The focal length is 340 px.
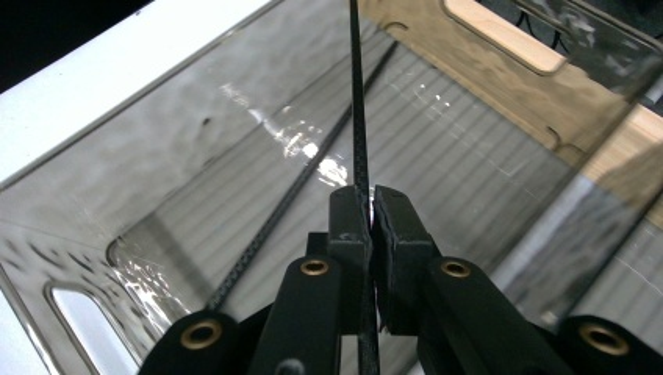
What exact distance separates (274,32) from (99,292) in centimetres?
16.0

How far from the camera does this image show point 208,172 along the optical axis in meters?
0.22

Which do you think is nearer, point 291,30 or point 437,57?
point 291,30

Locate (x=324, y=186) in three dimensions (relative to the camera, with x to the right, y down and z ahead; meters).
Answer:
(-0.004, 0.000, 0.210)

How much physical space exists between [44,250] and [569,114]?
11.09 inches

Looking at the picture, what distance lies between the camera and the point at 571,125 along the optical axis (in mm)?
200

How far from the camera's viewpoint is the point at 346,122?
226mm

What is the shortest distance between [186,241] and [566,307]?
21.4 cm

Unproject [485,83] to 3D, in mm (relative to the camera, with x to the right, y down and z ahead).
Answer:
(103, -69, 225)

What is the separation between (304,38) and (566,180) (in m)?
0.18

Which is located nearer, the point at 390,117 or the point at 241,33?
the point at 241,33

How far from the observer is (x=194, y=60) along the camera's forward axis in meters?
0.16

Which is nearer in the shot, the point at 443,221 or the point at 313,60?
the point at 443,221

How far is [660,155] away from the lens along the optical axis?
18.2 centimetres

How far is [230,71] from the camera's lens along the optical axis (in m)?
0.18

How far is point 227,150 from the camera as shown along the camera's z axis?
222 mm

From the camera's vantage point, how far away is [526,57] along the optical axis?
198mm

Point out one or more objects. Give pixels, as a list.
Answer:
- black chopstick (357, 94)
